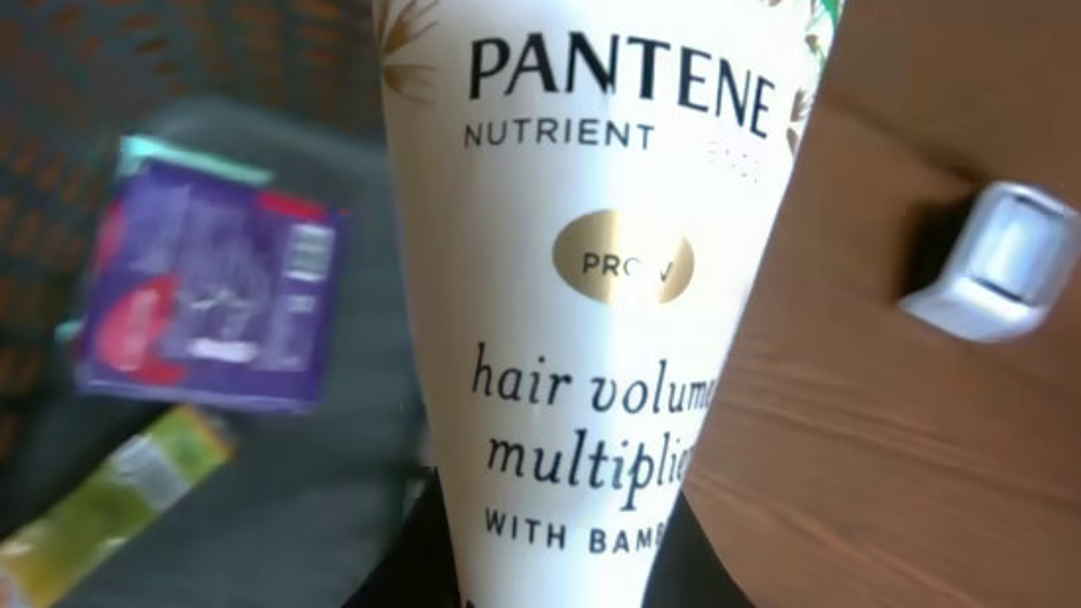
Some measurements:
Operator: Find the depth of the scanner.
A. 104.6 cm B. 54.4 cm C. 201.1 cm D. 28.3 cm
Robot: B.
Operator: How wide should I open the fingers to get around the scanner?
A. 14.3 cm B. 7.4 cm
Robot: A.
Operator: What distance is the white Pantene tube from the camera at?
A. 5.6 cm B. 8.8 cm C. 13.8 cm
Robot: A.
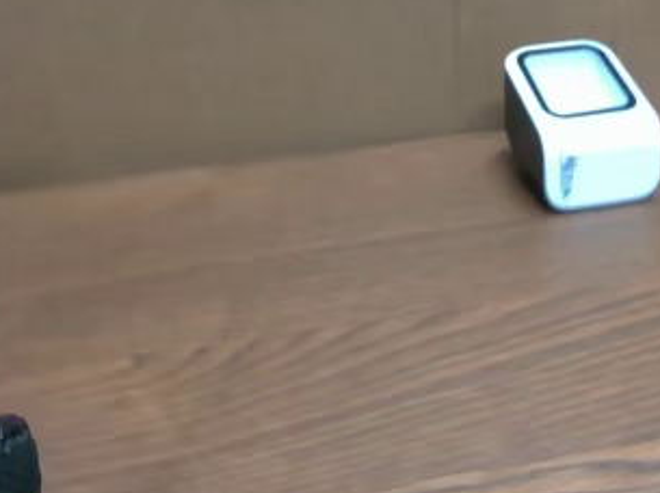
Operator: Find the depth of the scanner.
A. 49.5 cm B. 74.6 cm
Robot: A.
